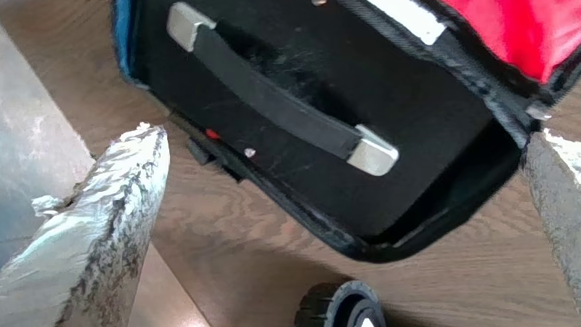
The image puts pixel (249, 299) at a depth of 777 millimetres.
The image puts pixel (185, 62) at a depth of 369 millimetres.
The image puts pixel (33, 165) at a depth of 898 millimetres.
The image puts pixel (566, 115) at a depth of 395 millimetres.
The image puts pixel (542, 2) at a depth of 258 millimetres.
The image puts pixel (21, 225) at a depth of 1076 millimetres.
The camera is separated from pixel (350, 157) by 334 millimetres.
